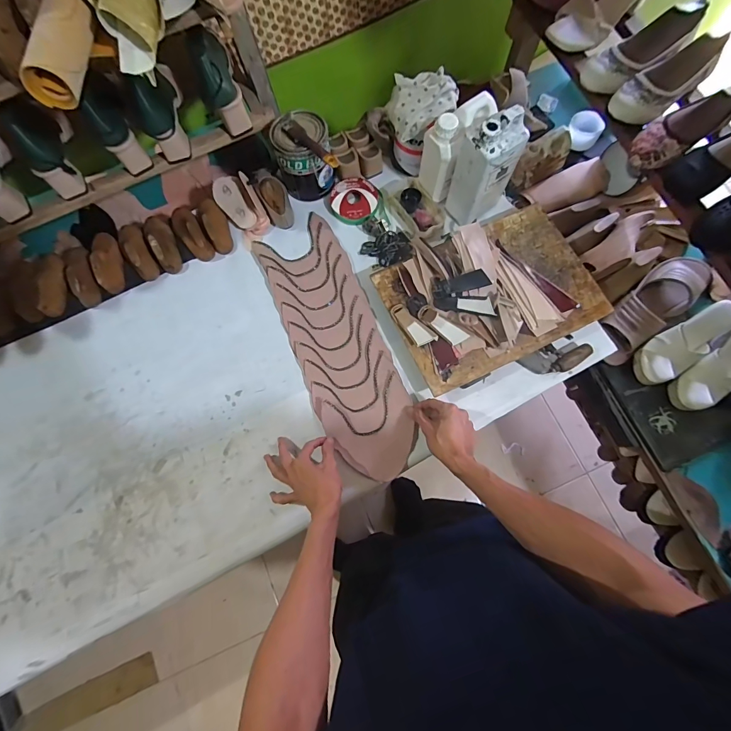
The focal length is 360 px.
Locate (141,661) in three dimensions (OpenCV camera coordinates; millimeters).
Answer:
(-832, 1097, 1350)

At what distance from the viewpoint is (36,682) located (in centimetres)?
133.0

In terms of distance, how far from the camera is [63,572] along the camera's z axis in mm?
632

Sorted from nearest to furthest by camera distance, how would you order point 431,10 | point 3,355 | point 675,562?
1. point 3,355
2. point 675,562
3. point 431,10

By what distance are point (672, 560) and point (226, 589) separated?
1.376m

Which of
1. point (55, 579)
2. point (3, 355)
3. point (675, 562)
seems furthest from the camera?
point (675, 562)

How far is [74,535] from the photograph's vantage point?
0.641 meters

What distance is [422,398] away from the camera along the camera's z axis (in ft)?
2.225

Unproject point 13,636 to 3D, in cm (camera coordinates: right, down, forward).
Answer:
(-58.8, 45.2, 60.8)

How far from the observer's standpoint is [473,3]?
1.010 meters

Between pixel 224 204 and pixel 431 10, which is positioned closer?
pixel 224 204

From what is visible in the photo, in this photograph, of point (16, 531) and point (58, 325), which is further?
point (58, 325)

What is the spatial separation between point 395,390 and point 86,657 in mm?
1719

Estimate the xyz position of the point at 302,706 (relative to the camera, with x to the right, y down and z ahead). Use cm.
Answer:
(-5.5, 29.7, 31.8)

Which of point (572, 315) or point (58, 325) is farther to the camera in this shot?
point (58, 325)

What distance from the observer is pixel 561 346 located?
0.700 meters

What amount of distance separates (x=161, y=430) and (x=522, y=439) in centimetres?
124.2

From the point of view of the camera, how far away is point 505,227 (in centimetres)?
71.0

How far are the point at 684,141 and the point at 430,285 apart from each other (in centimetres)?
50.5

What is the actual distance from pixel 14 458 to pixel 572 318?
1.053 metres

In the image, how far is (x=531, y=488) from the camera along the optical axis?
1.366m

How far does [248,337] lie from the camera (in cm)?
71.1

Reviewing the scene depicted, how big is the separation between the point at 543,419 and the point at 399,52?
1.328 m
